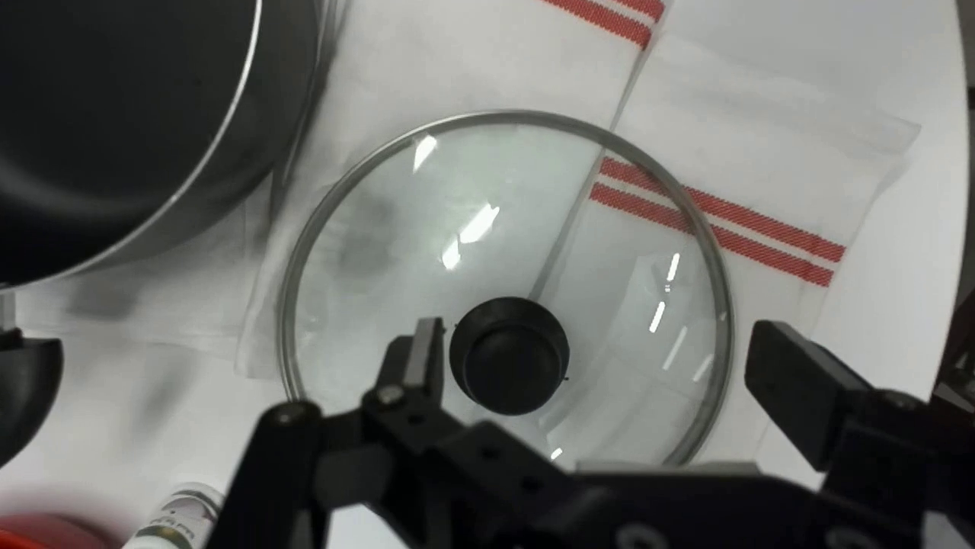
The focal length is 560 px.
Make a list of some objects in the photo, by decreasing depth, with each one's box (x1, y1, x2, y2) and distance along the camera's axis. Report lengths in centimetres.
1. glass pot lid: [277, 111, 733, 469], 31.0 cm
2. white red-striped towel: [547, 34, 918, 461], 29.8 cm
3. black pot: [0, 0, 319, 464], 29.4 cm
4. white red-striped towel: [237, 0, 667, 378], 29.1 cm
5. black plastic part: [449, 297, 570, 416], 25.2 cm

